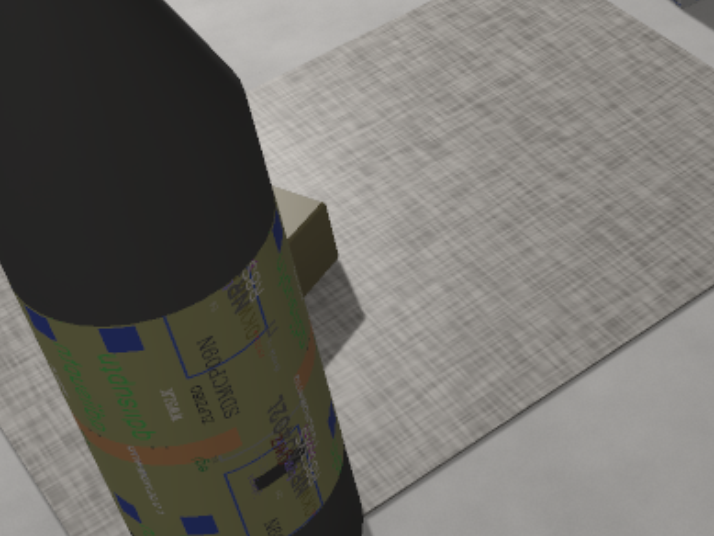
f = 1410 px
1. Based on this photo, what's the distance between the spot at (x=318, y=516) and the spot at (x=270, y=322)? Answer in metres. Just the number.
0.088
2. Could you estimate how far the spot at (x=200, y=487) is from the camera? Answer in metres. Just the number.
0.429
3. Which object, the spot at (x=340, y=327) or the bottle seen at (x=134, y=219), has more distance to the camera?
spot at (x=340, y=327)
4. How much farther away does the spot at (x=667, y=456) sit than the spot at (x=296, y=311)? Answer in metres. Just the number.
0.082
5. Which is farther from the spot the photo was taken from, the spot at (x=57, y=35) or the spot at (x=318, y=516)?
spot at (x=318, y=516)
